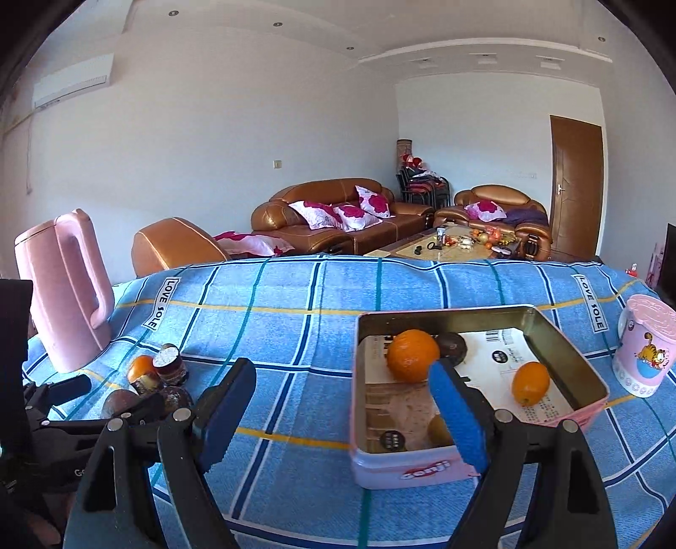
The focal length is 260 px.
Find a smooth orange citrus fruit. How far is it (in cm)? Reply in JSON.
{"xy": [414, 349], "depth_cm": 20.5}
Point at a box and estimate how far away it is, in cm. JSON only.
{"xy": [376, 469], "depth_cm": 11.5}
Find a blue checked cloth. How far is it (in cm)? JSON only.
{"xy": [282, 487], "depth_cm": 13.1}
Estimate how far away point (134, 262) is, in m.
1.35
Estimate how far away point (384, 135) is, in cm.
353.5
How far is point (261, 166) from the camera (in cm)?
231.2
